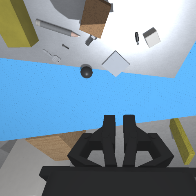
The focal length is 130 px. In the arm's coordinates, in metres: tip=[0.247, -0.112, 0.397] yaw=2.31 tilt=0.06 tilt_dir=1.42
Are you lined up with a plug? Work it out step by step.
Plug: pixel (137, 38)
Going straight down, the gripper lands at: (114, 27)
Error right in the image ≈ 0.064 m
Error up in the image ≈ -0.027 m
Image right, in the arm's axes = (cos(yaw), sin(yaw)) = (cos(2.31), sin(2.31)) = (-0.674, 0.739)
Image up, in the arm's axes = (-sin(yaw), cos(yaw)) = (-0.739, -0.674)
Move = error right × image right + error up × image up = 0.064 × (-0.674, 0.739) + (-0.027) × (-0.739, -0.674) = (-0.023, 0.065) m
Goal = tip + move = (0.247, -0.112) + (-0.023, 0.065) = (0.224, -0.047) m
Length of the move = √((-0.023)² + 0.065²) = 0.069 m
Lined up (within 0.02 m)? 0.069 ≥ 0.02, so no
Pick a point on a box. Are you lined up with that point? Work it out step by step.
Box: pixel (94, 17)
Going straight down, the gripper lands at: (114, 27)
Error right in the image ≈ -0.044 m
Error up in the image ≈ 0.035 m
Image right, in the arm's axes = (cos(yaw), sin(yaw)) = (cos(2.31), sin(2.31)) = (-0.674, 0.739)
Image up, in the arm's axes = (-sin(yaw), cos(yaw)) = (-0.739, -0.674)
Move = error right × image right + error up × image up = -0.044 × (-0.674, 0.739) + 0.035 × (-0.739, -0.674) = (0.004, -0.056) m
Goal = tip + move = (0.247, -0.112) + (0.004, -0.056) = (0.251, -0.168) m
Length of the move = √(0.004² + (-0.056)²) = 0.056 m
Lined up (within 0.02 m)? 0.056 ≥ 0.02, so no
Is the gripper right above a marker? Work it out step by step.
Marker: pixel (55, 28)
Going straight down, the gripper lands at: (114, 27)
Error right in the image ≈ -0.155 m
Error up in the image ≈ 0.007 m
Image right, in the arm's axes = (cos(yaw), sin(yaw)) = (cos(2.31), sin(2.31)) = (-0.674, 0.739)
Image up, in the arm's axes = (-sin(yaw), cos(yaw)) = (-0.739, -0.674)
Move = error right × image right + error up × image up = -0.155 × (-0.674, 0.739) + 0.007 × (-0.739, -0.674) = (0.099, -0.119) m
Goal = tip + move = (0.247, -0.112) + (0.099, -0.119) = (0.346, -0.231) m
Length of the move = √(0.099² + (-0.119)²) = 0.155 m
Lined up (within 0.02 m)? 0.155 ≥ 0.02, so no
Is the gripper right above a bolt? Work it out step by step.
Bolt: pixel (90, 40)
Going straight down, the gripper lands at: (114, 27)
Error right in the image ≈ -0.066 m
Error up in the image ≈ -0.025 m
Image right, in the arm's axes = (cos(yaw), sin(yaw)) = (cos(2.31), sin(2.31)) = (-0.674, 0.739)
Image up, in the arm's axes = (-sin(yaw), cos(yaw)) = (-0.739, -0.674)
Move = error right × image right + error up × image up = -0.066 × (-0.674, 0.739) + (-0.025) × (-0.739, -0.674) = (0.063, -0.032) m
Goal = tip + move = (0.247, -0.112) + (0.063, -0.032) = (0.310, -0.144) m
Length of the move = √(0.063² + (-0.032)²) = 0.071 m
Lined up (within 0.02 m)? 0.071 ≥ 0.02, so no
